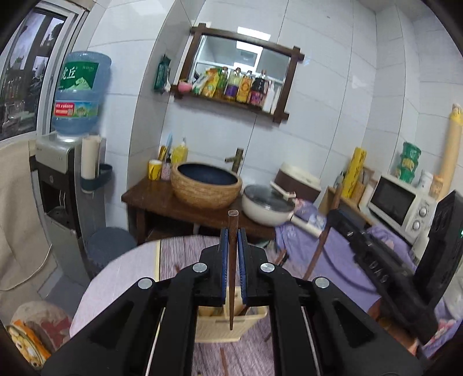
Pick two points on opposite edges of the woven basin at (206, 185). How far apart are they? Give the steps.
Physical span ≈ 35.6 cm
Edge pixels: (170, 177), (238, 195)
Span in the image = √((238 − 170)² + (195 − 177)²) = 70 px
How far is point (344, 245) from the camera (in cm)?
75.5
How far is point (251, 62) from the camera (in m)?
0.96
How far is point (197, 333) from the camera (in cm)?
26.1
